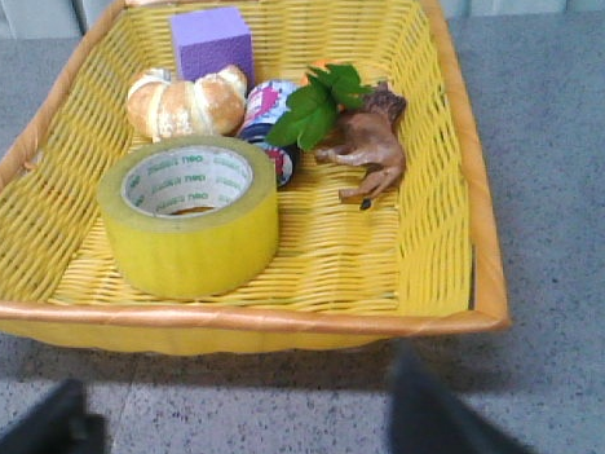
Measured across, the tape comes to 10.2cm.
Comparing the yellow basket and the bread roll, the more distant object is the bread roll.
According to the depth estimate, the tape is 45.3cm from the camera.
